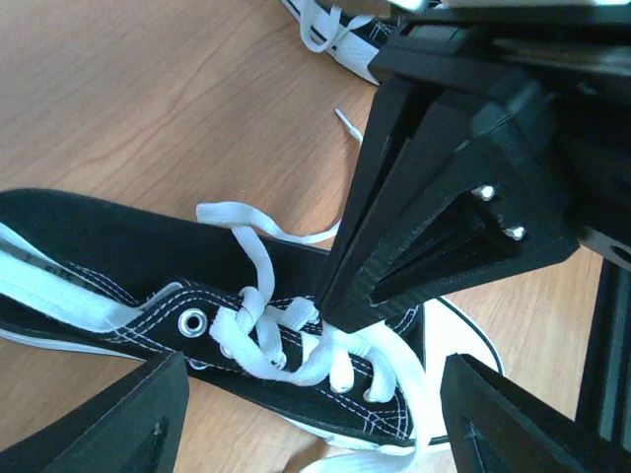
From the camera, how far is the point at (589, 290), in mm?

Roughly 287 millimetres.

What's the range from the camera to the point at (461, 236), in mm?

130 millimetres.

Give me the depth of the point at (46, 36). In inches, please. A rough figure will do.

9 inches or so.

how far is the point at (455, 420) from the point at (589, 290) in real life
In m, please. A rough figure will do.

My estimate is 0.27 metres.

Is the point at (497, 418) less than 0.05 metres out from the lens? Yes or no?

No.

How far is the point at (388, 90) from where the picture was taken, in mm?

I'd estimate 117 millimetres.

